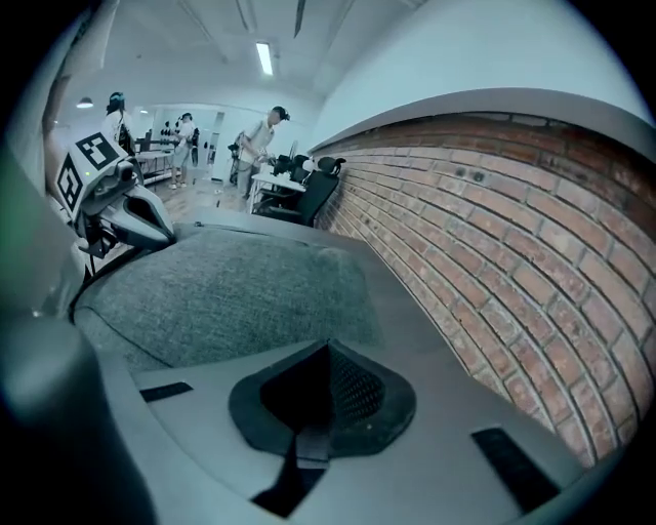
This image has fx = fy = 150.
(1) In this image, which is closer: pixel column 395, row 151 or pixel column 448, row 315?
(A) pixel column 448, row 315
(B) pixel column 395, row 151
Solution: (A) pixel column 448, row 315
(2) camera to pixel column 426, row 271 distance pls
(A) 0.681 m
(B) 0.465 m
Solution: (B) 0.465 m
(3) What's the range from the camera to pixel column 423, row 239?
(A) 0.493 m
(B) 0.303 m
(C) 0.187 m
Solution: (A) 0.493 m
